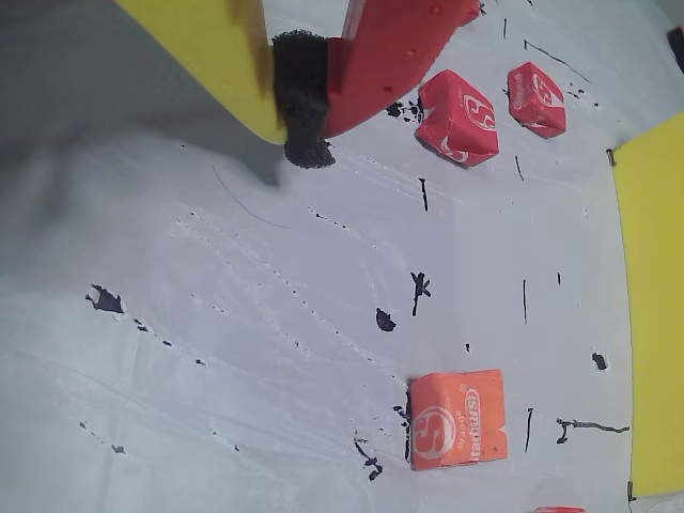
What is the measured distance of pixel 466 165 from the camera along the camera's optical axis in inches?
14.26

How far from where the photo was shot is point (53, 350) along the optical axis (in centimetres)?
18.6

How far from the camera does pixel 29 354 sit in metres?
0.179

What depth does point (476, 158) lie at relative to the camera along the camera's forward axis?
35.3cm

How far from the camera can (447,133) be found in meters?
0.328

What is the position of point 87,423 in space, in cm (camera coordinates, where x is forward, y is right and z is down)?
(18.3, -17.4, 11.8)

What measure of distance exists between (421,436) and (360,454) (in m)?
0.065

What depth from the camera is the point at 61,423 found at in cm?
17.7

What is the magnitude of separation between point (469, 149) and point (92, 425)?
0.462 meters

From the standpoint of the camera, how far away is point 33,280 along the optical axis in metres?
0.187

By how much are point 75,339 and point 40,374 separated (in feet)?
0.095

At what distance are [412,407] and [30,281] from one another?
0.344m

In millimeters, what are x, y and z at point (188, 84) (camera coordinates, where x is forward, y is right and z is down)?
(251, -140, -165)

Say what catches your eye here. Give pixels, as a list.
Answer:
- orange candy [459,420]

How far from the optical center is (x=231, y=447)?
212 millimetres
